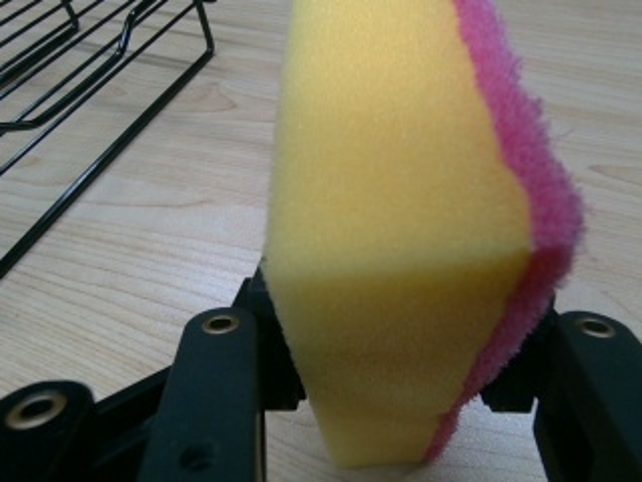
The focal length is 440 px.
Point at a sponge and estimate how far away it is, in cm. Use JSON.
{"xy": [426, 215], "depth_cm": 3.4}
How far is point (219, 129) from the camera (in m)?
0.22
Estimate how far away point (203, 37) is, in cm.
27.0
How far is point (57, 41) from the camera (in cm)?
27.3
